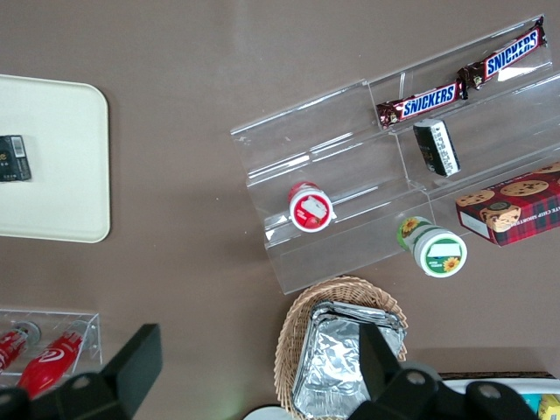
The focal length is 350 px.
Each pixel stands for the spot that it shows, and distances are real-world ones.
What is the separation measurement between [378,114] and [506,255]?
1.164 feet

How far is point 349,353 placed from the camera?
0.564m

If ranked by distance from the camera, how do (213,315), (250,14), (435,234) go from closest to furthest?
(435,234)
(250,14)
(213,315)

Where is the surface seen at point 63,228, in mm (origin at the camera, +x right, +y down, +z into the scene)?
(-379, 37, 597)

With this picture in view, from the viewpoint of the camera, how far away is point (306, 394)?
0.574 meters

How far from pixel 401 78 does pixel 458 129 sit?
12.7 cm

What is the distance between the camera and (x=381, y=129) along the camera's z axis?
1.839 ft

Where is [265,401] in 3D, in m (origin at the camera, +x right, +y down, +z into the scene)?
(-0.039, 0.381, 0.686)

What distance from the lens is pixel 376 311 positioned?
57.0cm

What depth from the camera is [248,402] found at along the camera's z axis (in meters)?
0.684

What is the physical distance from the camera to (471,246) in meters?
0.617

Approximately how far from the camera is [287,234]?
57.4 cm

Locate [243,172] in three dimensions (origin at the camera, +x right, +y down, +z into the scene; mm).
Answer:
(-69, -58, 580)

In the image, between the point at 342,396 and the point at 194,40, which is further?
the point at 342,396

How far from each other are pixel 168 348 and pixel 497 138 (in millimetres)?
686

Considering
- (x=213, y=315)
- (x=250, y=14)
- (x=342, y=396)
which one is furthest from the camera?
(x=213, y=315)

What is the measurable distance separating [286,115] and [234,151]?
10.4cm

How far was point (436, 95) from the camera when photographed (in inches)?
19.32

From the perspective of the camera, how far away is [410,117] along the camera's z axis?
511 millimetres

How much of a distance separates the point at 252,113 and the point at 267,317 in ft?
1.204

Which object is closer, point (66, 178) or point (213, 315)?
point (66, 178)

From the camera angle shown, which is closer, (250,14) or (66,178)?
(250,14)

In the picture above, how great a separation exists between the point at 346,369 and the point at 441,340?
8.75 inches
